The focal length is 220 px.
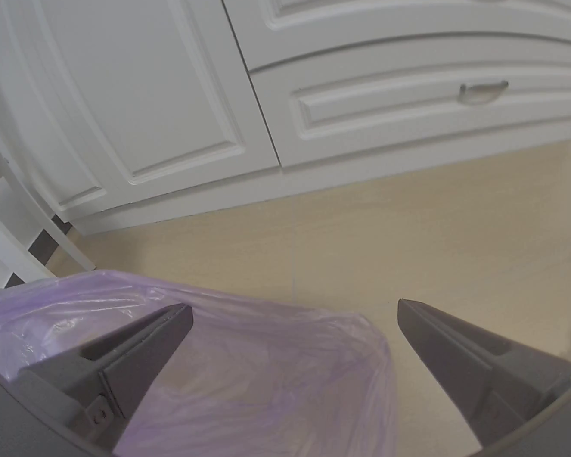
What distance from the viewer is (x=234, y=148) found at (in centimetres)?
38.7

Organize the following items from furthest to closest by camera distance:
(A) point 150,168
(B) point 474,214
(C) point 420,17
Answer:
(A) point 150,168 > (B) point 474,214 > (C) point 420,17

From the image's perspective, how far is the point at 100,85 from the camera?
281 millimetres

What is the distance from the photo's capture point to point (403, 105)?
1.007 ft

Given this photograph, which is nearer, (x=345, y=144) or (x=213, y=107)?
(x=213, y=107)

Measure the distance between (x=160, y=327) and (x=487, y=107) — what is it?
53.3 centimetres

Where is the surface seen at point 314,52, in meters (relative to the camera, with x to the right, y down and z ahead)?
(0.041, -0.247, 0.254)

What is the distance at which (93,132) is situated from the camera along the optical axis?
35.2cm

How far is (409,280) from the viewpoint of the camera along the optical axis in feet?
0.923

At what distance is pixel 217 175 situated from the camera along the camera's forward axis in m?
0.431

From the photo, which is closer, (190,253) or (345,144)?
(345,144)

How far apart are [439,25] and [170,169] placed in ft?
1.804

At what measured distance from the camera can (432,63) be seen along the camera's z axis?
0.810 feet

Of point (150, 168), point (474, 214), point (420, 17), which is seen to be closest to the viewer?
point (420, 17)

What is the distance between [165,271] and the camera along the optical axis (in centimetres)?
43.0

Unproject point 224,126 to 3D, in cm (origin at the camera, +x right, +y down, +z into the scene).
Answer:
(-10.7, -17.3, 35.1)

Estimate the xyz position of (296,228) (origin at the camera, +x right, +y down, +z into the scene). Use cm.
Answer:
(2.1, 0.1, 41.0)

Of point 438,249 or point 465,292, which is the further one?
point 438,249

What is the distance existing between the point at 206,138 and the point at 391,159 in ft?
1.163

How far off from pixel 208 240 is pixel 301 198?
0.215m

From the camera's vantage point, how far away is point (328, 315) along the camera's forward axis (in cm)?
28.6

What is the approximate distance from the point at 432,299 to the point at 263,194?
362 millimetres

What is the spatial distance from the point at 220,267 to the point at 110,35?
44.7 cm
